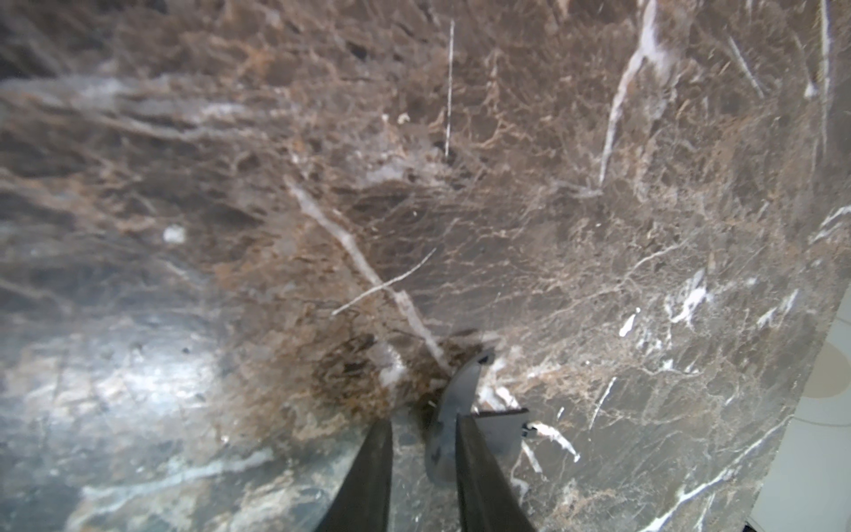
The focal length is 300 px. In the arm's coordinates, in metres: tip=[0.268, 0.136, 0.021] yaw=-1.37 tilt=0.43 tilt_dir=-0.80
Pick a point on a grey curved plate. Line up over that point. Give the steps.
Grey curved plate: pixel (460, 382)
Where the gripper would land: (415, 413)
Gap right in the picture ≈ 0.016 m
Gap up in the picture ≈ 0.009 m
Picture right, in the arm's axes = (cos(yaw), sin(yaw)) = (cos(-1.37), sin(-1.37)) = (0.199, -0.980)
Picture up, in the arm's axes = (-sin(yaw), cos(yaw)) = (0.980, 0.199)
Move = gap right × picture right + gap up × picture up = 0.016 × (0.199, -0.980) + 0.009 × (0.980, 0.199) = (0.012, -0.014) m
Target = tip + move = (0.268, 0.136) + (0.012, -0.014) = (0.280, 0.122) m
Length of the move = √(0.012² + (-0.014)²) = 0.018 m
Lined up before moving (within 0.02 m)? 0.018 < 0.02, so yes
